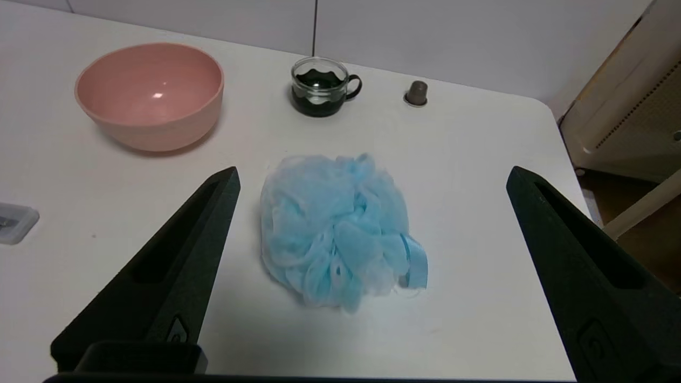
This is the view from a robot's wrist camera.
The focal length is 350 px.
- pixel of the blue bath pouf: <336, 228>
